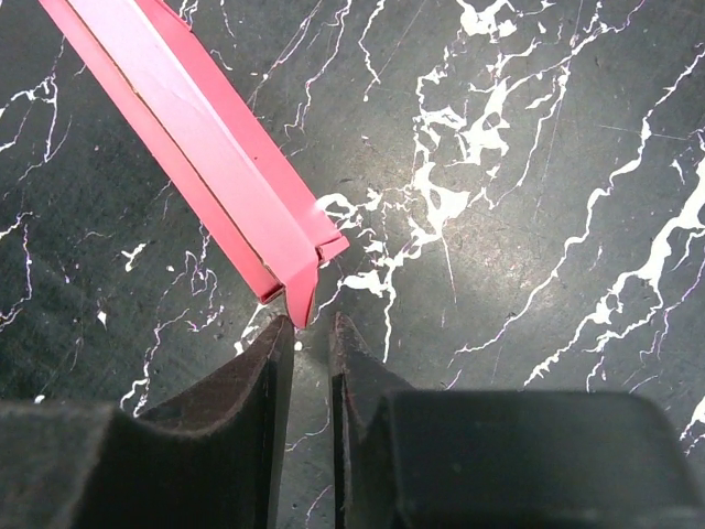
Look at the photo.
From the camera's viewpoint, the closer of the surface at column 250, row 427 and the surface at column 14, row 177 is the surface at column 250, row 427.
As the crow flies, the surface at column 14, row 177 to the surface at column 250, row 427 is 22.7 cm.
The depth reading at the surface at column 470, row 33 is 21.7 cm.
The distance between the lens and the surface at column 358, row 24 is 21.8 cm.
